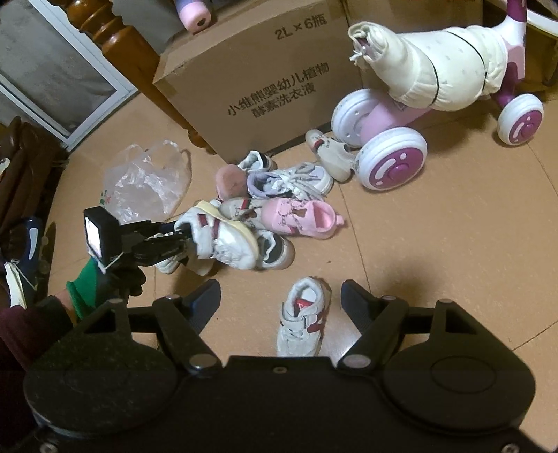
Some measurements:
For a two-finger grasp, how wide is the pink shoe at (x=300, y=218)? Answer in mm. 59
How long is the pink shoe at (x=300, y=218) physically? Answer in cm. 15.0
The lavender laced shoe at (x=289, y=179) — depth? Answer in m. 0.471
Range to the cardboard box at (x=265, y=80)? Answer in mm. 422
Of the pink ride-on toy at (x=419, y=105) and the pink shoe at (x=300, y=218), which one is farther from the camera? pink shoe
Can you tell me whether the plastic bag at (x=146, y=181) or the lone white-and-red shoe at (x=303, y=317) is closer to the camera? lone white-and-red shoe
